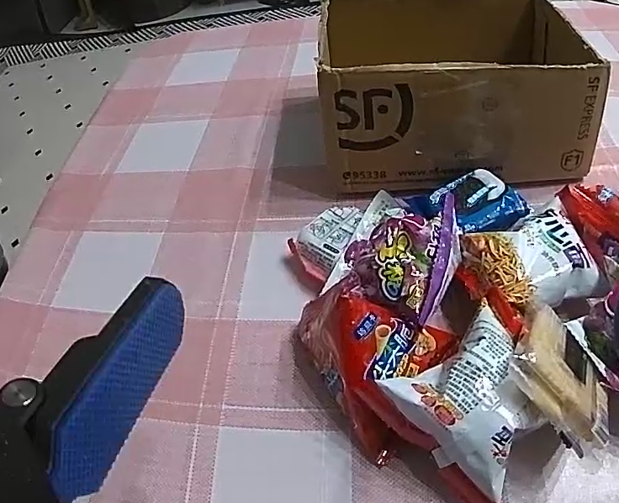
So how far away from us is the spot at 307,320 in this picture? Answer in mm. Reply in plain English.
Its depth is about 362mm.

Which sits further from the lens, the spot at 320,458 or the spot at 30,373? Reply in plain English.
Farther: the spot at 30,373

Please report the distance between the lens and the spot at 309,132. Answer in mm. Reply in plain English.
Close to 545mm.

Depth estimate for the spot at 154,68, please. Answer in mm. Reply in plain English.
I'd say 695mm.

